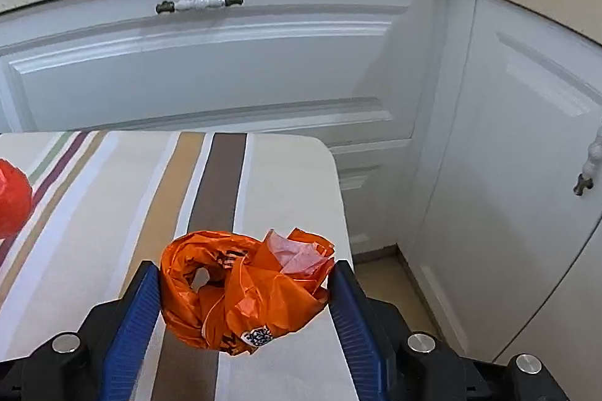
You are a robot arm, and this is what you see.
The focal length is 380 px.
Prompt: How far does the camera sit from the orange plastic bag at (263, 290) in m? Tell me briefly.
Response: 0.108 m.

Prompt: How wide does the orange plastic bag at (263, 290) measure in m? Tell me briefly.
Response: Maybe 0.051 m.

